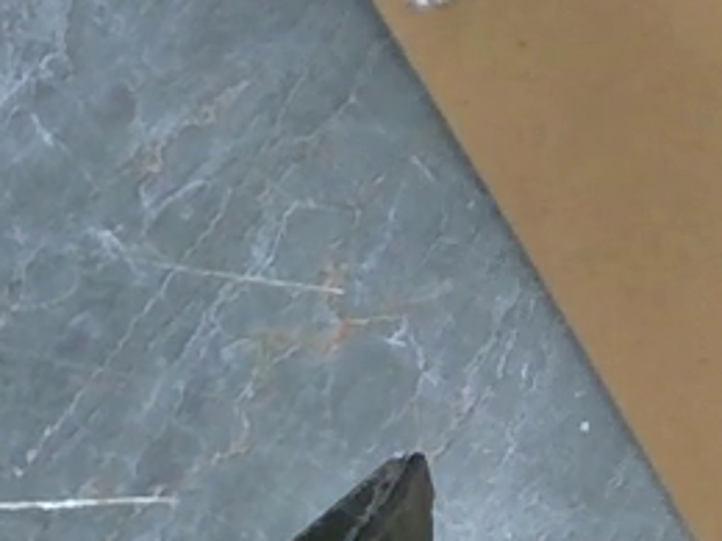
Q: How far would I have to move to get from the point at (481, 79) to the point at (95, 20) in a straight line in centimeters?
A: 13.2
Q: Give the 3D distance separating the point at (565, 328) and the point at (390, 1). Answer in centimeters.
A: 12.0
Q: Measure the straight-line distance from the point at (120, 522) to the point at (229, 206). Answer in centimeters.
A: 11.2
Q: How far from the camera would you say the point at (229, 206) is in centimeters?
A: 42.0
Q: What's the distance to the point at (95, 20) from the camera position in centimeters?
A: 43.0
